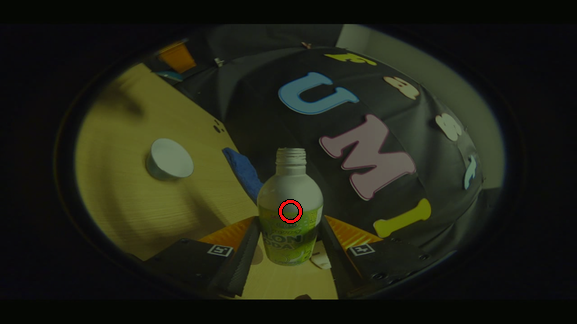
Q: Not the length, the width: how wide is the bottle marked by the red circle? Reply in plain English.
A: Probably around 2.2 inches.
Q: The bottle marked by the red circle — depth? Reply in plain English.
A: Somewhere near 4.4 inches.
